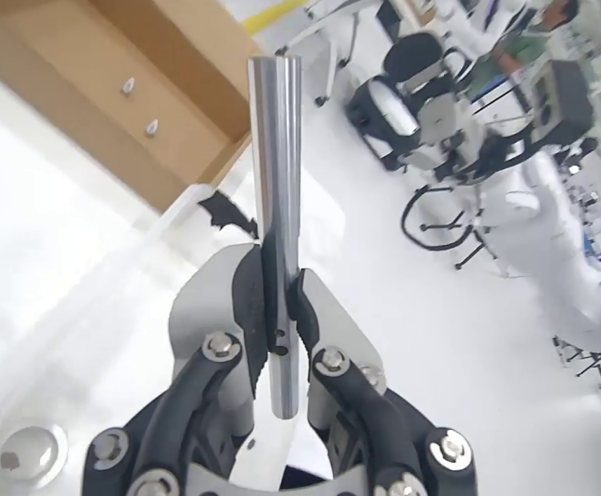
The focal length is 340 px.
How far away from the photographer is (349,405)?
79 mm

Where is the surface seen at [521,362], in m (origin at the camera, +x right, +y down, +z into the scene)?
(2.208, 1.143, 3.407)

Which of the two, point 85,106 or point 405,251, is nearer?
point 85,106

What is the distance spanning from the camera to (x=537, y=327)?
4.13 metres

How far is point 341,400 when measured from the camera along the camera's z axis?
0.264 feet

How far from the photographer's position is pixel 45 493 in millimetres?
207

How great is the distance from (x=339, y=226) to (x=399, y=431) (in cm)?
58.8

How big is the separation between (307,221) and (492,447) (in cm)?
284.9

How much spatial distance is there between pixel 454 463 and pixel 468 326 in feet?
10.71

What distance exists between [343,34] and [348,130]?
0.73 m

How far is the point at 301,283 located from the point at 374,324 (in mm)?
2116

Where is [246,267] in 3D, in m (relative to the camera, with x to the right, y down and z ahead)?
(-0.019, 0.007, 0.119)

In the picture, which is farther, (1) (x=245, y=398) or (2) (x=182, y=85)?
(2) (x=182, y=85)

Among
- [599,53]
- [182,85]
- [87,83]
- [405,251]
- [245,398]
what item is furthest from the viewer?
[599,53]

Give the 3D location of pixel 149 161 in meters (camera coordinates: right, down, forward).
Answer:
(-0.156, -0.091, 0.340)

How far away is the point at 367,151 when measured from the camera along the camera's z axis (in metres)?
2.84

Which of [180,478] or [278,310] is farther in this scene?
[278,310]

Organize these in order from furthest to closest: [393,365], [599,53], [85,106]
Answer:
[599,53]
[393,365]
[85,106]

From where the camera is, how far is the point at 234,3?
6.673 ft

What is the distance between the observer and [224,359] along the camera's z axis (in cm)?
8.7

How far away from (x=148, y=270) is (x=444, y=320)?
275.0 cm

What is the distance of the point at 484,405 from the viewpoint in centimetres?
262.4

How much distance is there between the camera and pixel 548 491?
2820 mm
